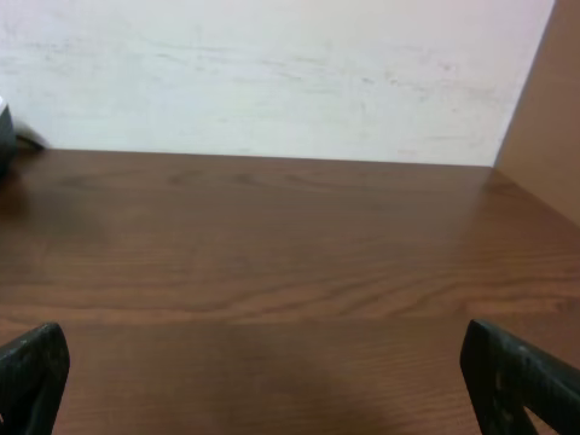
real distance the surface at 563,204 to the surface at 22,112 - 78.4 centimeters
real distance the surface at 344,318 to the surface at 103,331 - 19.6 centimeters
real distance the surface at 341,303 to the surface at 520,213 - 36.4 centimeters
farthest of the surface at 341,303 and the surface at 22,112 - the surface at 22,112
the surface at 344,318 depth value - 34.1 centimeters
